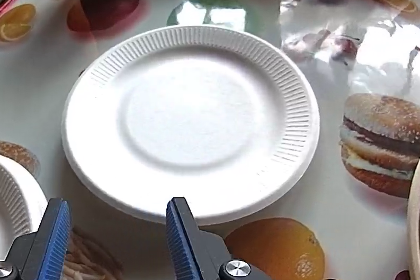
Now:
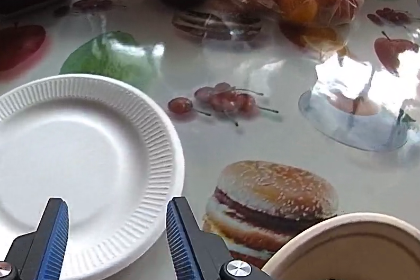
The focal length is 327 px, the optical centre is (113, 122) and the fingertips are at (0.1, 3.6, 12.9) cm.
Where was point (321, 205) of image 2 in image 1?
out of view
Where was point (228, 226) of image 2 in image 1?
[362, 150]
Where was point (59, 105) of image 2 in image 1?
[179, 52]
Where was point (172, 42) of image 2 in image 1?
out of view
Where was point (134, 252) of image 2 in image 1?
[286, 183]
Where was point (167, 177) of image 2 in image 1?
[304, 110]
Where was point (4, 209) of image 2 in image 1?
[140, 149]
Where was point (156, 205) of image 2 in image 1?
[300, 135]
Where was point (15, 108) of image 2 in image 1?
[133, 57]
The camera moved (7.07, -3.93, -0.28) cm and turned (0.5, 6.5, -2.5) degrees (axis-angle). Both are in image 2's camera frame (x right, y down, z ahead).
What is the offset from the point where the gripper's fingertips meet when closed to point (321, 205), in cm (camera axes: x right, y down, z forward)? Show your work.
Same point in image 1: out of view, so can't triangulate
Depth ≈ 18.3 cm
Right of the camera ≈ 14.0 cm
Down from the camera ≈ 5.6 cm
From the fingertips = (right, down, depth) − fingertips = (14.0, 5.6, 18.3) − (0.1, 3.6, 12.9) = (13.9, 2.0, 5.4) cm
Would closing now pinch that exact spot? no
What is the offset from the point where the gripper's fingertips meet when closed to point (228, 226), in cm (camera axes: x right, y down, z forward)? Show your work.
Same point in image 1: (362, 150)
Lens distortion: too large to triangulate
Depth ≈ 19.0 cm
Right of the camera ≈ 7.2 cm
Down from the camera ≈ 6.6 cm
From the fingertips = (right, down, depth) − fingertips = (7.2, 6.6, 19.0) − (0.1, 3.6, 12.9) = (7.1, 3.0, 6.1) cm
Would closing now pinch that exact spot? no
